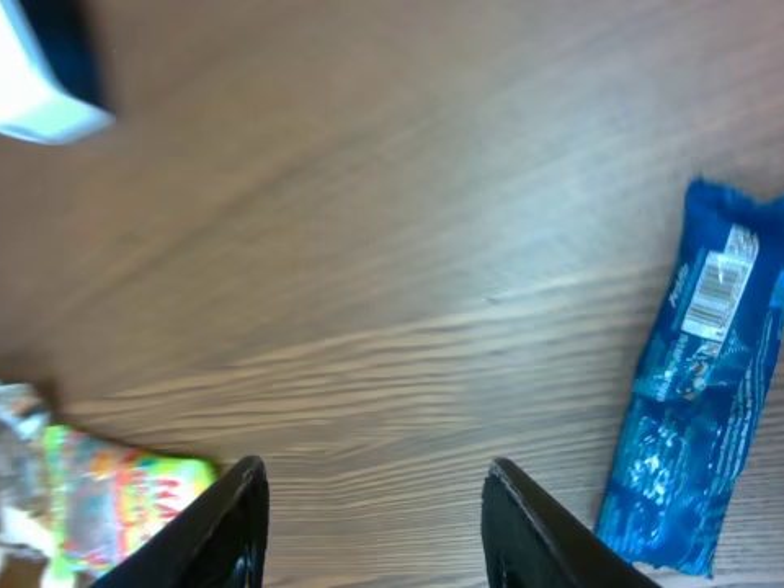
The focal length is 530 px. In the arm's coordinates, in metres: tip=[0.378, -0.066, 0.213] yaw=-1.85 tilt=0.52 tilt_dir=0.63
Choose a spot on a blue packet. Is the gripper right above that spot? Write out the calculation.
Blue packet: pixel (748, 239)
Spot straight below the gripper: (536, 314)
Gap right in the picture ≈ 0.089 m
Gap up in the picture ≈ 0.043 m
Picture right, in the arm's axes = (cos(yaw), sin(yaw)) = (cos(-1.85), sin(-1.85)) = (-0.276, -0.961)
Picture up, in the arm's axes = (-sin(yaw), cos(yaw)) = (0.961, -0.276)
Move = gap right * picture right + gap up * picture up = 0.089 * (-0.276, -0.961) + 0.043 * (0.961, -0.276) = (0.017, -0.097) m
New position = tip + move = (0.378, -0.066) + (0.017, -0.097) = (0.395, -0.163) m
Length of the move = sqrt(0.017^2 + (-0.097)^2) = 0.098 m
Lined up (within 0.02 m)? 0.098 >= 0.02, so no
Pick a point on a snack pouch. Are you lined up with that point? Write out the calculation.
Snack pouch: pixel (124, 489)
Spot straight below the gripper: (536, 314)
Gap right in the picture ≈ -0.303 m
Gap up in the picture ≈ -0.158 m
Picture right, in the arm's axes = (cos(yaw), sin(yaw)) = (cos(-1.85), sin(-1.85)) = (-0.276, -0.961)
Picture up, in the arm's axes = (-sin(yaw), cos(yaw)) = (0.961, -0.276)
Move = gap right * picture right + gap up * picture up = -0.303 * (-0.276, -0.961) + (-0.158) * (0.961, -0.276) = (-0.068, 0.335) m
New position = tip + move = (0.378, -0.066) + (-0.068, 0.335) = (0.310, 0.269) m
Length of the move = sqrt((-0.068)^2 + 0.335^2) = 0.342 m
Lined up (within 0.02 m)? 0.342 >= 0.02, so no
